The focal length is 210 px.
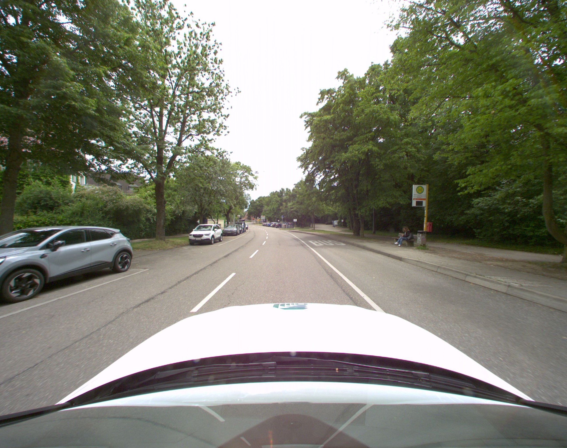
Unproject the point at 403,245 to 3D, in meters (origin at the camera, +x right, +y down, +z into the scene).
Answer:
(7.26, 1.41, 13.32)

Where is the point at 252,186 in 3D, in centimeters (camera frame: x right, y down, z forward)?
(-653, -670, 3919)

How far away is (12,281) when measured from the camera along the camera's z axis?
432 centimetres

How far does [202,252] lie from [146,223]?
36.5 feet

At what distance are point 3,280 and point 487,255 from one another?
51.2 ft

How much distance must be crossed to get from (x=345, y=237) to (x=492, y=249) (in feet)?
34.6

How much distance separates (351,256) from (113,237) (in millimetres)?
9088

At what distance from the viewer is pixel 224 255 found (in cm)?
1061

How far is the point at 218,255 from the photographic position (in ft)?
34.2

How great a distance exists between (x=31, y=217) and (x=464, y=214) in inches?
1122

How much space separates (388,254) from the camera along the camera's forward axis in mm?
9521

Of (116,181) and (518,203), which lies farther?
(518,203)

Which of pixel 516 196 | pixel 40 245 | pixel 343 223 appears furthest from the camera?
pixel 343 223

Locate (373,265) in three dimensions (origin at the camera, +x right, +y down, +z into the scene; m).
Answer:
(3.05, 1.49, 7.49)

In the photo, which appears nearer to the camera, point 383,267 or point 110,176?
point 383,267

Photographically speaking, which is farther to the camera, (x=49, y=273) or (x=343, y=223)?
(x=343, y=223)

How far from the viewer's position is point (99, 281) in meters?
5.93

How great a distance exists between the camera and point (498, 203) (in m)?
12.5

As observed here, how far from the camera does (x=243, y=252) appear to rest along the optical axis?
11.8 meters

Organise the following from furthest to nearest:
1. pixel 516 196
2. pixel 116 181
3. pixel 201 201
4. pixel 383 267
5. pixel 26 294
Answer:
pixel 201 201
pixel 516 196
pixel 116 181
pixel 383 267
pixel 26 294

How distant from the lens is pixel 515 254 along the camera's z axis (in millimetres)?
9679

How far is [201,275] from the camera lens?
6.45 m

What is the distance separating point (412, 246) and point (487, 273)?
7.59 metres
